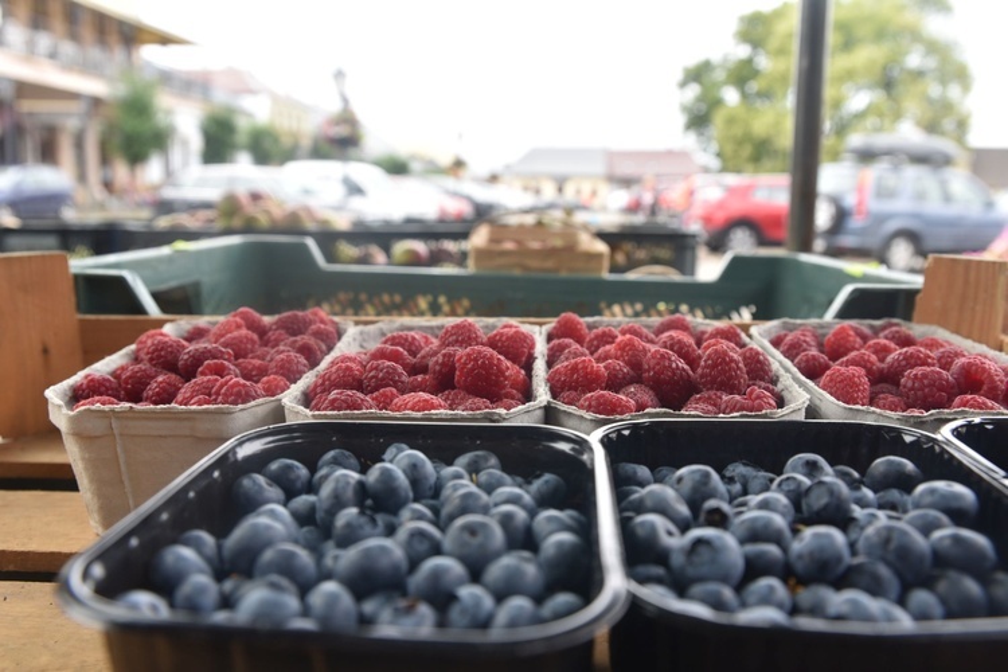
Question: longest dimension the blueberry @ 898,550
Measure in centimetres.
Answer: ~1.9 centimeters

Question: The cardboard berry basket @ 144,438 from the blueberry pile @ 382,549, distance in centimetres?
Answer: ~13.9 centimeters

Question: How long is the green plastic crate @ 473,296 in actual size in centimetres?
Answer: ~51.3 centimeters

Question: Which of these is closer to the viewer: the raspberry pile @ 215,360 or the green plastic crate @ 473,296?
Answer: The raspberry pile

